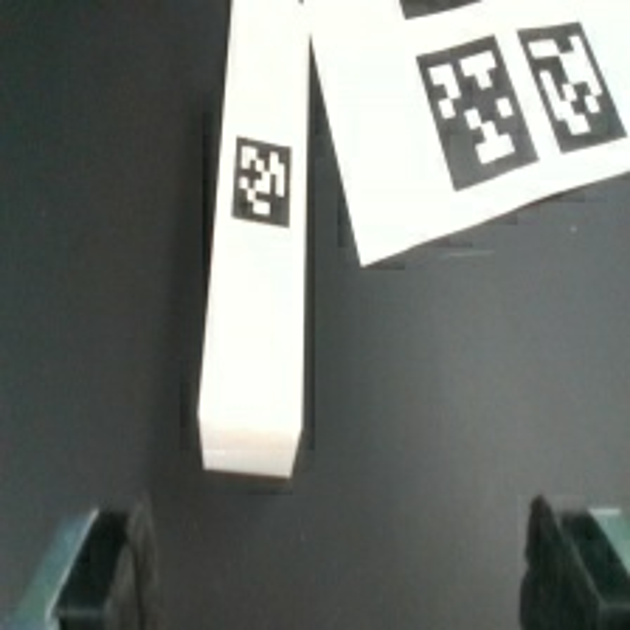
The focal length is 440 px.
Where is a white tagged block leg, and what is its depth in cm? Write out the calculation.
Location: (251, 369)
Edges: (215, 237), (305, 239)
Size in pixels = sqrt((305 - 215)^2 + (239 - 237)^2) = 90 px
Physical size: about 3.0 cm
Depth = focal length * physical size / size in pixels = 440 * 3.0 / 90 = 14.7 cm
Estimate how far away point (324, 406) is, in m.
0.17
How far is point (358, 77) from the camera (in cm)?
21.9
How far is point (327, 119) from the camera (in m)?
0.21
